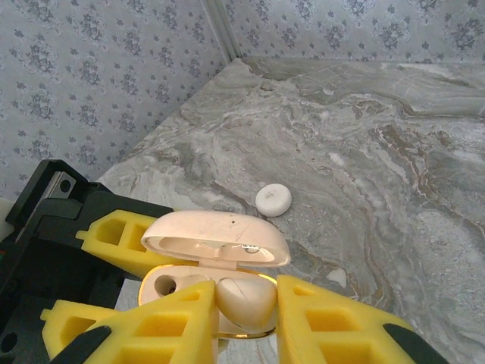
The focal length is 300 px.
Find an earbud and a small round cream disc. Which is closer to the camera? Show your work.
Earbud: at (245, 299), depth ~ 8.2 cm
Small round cream disc: at (273, 197), depth ~ 39.4 cm
Comparison: 8.2 < 39.4
Closer to the camera: earbud
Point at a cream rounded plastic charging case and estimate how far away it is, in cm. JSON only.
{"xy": [223, 240], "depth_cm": 9.7}
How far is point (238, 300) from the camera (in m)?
0.08
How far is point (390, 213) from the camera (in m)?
0.34
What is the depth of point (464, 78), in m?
0.45
